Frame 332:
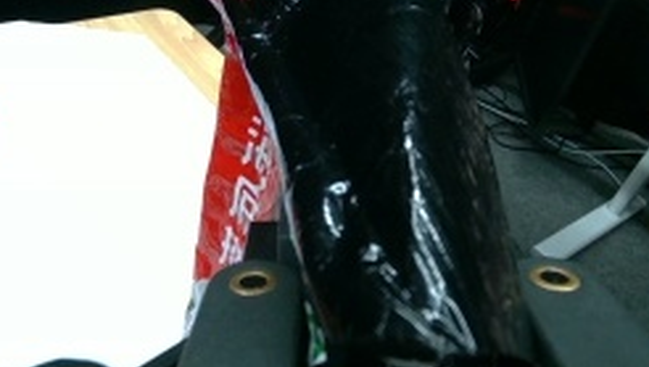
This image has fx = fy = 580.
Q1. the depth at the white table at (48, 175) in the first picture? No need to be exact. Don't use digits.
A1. forty-four centimetres

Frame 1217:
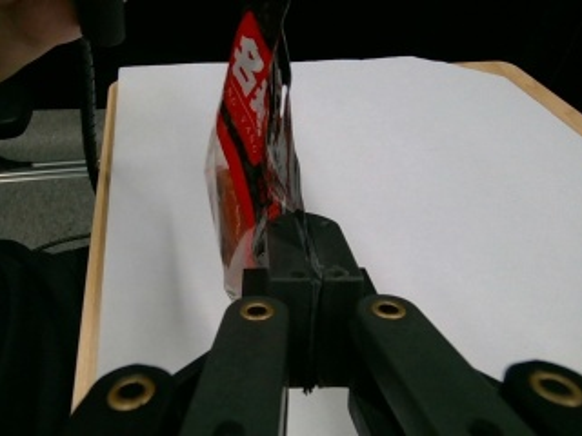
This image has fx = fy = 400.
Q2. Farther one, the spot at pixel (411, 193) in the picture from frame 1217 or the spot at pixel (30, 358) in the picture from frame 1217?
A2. the spot at pixel (411, 193) in the picture from frame 1217

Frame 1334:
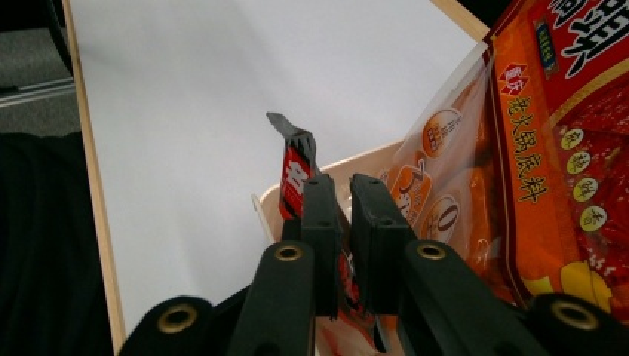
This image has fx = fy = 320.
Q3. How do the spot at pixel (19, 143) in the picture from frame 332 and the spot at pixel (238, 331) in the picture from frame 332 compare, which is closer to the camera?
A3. the spot at pixel (238, 331) in the picture from frame 332

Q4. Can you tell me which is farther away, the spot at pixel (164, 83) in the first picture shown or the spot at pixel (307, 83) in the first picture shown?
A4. the spot at pixel (164, 83) in the first picture shown

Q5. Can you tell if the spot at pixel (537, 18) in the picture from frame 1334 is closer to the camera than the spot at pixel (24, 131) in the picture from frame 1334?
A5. yes

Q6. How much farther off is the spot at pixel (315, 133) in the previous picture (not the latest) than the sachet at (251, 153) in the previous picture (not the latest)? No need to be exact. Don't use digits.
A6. twenty-eight centimetres

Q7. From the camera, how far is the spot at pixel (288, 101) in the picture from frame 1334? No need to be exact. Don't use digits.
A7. thirty-seven centimetres

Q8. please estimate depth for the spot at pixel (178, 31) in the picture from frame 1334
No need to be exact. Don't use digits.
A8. forty-three centimetres

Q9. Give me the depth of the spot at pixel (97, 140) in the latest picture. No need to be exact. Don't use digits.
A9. thirty-three centimetres

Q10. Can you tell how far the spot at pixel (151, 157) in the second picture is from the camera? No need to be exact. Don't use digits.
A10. thirty-six centimetres

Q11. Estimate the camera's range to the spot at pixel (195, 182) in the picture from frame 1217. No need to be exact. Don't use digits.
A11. thirty-five centimetres

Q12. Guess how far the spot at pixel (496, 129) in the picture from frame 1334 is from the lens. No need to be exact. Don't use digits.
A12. sixteen centimetres

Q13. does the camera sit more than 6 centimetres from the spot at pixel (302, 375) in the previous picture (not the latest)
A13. yes

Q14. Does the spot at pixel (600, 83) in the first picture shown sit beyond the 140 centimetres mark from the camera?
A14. yes

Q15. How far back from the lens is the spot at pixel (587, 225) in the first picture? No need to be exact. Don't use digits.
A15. one hundred fifty-seven centimetres

